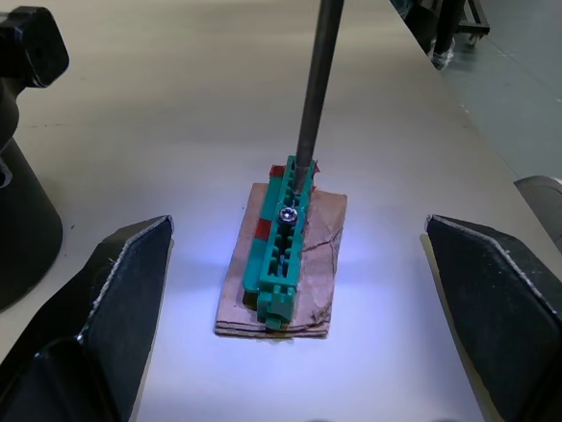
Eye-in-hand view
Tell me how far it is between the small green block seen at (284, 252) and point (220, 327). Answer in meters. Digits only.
0.023
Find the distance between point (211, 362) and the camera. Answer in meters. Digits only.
0.084
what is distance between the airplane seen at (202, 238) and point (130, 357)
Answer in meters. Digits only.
not found
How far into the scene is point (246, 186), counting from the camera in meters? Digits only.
0.122
